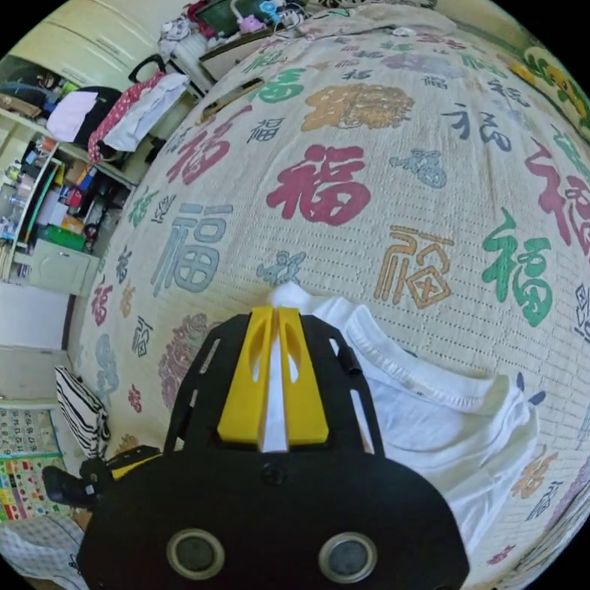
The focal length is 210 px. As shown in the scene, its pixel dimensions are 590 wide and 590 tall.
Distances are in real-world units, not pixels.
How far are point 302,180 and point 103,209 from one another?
2631 mm

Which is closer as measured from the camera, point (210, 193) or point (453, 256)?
point (453, 256)

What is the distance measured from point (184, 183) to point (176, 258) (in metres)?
0.185

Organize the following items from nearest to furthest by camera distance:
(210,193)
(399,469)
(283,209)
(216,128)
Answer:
1. (399,469)
2. (283,209)
3. (210,193)
4. (216,128)

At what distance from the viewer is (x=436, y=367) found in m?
0.166

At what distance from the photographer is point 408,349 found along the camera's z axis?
0.181 metres

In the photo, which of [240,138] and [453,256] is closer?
[453,256]

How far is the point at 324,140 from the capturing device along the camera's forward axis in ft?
0.893

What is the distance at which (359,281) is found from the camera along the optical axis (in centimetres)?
21.1

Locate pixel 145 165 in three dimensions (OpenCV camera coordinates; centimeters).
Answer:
(-146.3, -134.9, 155.6)

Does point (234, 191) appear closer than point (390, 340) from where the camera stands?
No

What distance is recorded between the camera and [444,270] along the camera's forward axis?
0.182 m

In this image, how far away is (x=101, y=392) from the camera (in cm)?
35.2

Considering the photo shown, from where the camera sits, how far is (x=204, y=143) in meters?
0.393

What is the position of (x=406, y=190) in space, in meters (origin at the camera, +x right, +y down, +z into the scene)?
(0.132, -0.124, 0.214)

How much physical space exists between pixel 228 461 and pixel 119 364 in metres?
0.470

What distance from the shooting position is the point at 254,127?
1.111 feet

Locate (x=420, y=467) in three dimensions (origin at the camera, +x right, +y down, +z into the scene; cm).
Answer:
(13.1, 16.8, 14.3)

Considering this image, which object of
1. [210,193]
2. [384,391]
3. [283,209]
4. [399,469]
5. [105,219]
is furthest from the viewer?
[105,219]

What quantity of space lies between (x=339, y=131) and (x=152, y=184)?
483 mm

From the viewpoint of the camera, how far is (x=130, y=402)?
0.990ft

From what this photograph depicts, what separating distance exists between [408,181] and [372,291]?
0.147 metres

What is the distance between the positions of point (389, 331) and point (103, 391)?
62.7 cm
